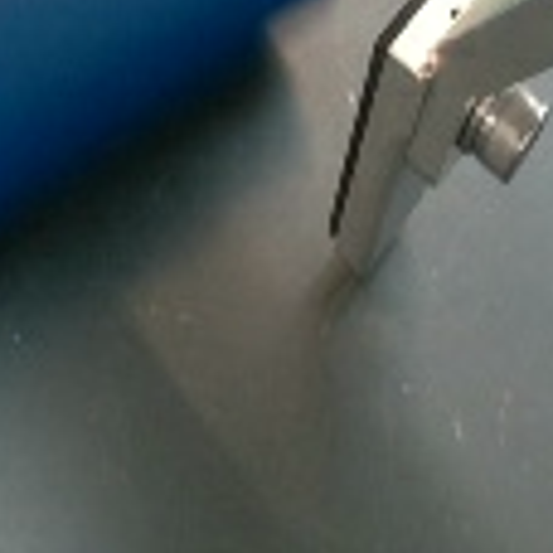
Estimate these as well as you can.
How much distance separates the camera from point [254, 274]? Answer in mm. -> 135 mm
Checking: how far is point [89, 429] from point [492, 531]? Answer in mm. -> 63 mm
what depth is point [89, 429] at
Answer in mm. -> 118 mm
How far into the scene is point [80, 531], counting from the camera? Answer in mm. -> 112 mm
Tell me the distance between point [133, 308] and point [244, 65]. Answer in mm. -> 48 mm
Please tell me the depth of point [492, 531] as seen from the camera. Answer in mm. -> 126 mm
i need the depth for point [60, 477]
Answer in mm. -> 114 mm
Is point [133, 308] out past 50 mm from the camera? (Y/N) -> Y
